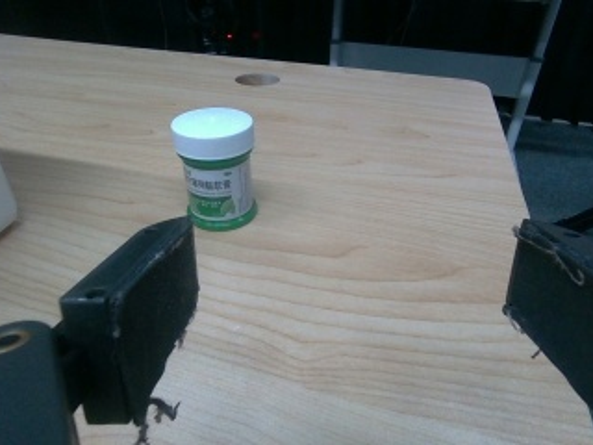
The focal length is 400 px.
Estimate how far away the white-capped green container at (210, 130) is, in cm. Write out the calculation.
Physical size ≈ 6.3 cm
Edge pixels: (211, 108), (216, 230)
Size in the image = √((216 - 211)² + (230 - 108)²) = 122 px
Depth = focal length × physical size / size in the image = 400 × 6.3 / 122 = 20.7 cm
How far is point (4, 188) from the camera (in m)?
0.199
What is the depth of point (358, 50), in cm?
157.5
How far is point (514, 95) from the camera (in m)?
1.515
